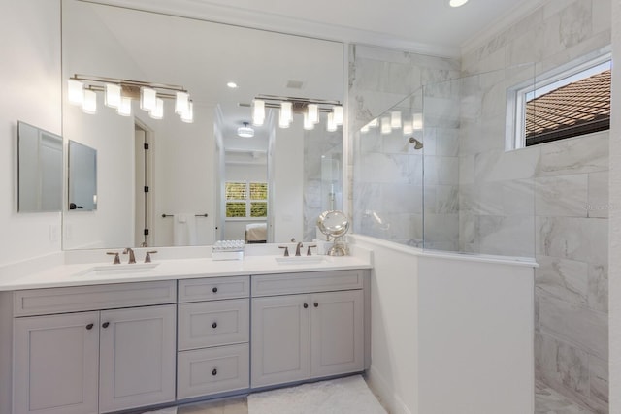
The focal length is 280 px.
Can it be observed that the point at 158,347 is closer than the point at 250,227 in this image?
Yes

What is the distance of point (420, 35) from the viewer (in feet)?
8.50

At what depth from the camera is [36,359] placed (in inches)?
60.9

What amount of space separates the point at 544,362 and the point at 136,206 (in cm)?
329

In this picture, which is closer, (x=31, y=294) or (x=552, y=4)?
(x=31, y=294)

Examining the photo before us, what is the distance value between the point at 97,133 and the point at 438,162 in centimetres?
279

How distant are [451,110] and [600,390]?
2.15 meters

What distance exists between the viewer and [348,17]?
7.70ft

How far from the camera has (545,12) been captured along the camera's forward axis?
6.84 ft

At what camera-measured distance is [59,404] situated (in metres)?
1.57

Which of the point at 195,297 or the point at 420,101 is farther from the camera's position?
the point at 420,101

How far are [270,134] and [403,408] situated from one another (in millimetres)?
2250

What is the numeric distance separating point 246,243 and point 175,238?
1.88ft

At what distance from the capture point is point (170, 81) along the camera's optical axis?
2.20 metres

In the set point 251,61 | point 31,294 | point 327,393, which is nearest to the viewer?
point 31,294

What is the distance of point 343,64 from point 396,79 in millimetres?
569

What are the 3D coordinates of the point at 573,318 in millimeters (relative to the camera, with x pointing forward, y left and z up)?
(1862, -1758, -745)

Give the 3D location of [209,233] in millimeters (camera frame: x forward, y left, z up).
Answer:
(2336, 849, -219)

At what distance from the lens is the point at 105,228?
7.00ft

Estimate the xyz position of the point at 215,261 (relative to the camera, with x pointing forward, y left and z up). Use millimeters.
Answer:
(2199, 746, -428)

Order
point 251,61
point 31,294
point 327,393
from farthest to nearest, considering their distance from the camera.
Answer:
point 251,61 > point 327,393 > point 31,294

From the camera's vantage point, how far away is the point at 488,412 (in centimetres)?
146

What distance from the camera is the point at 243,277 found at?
1.89m
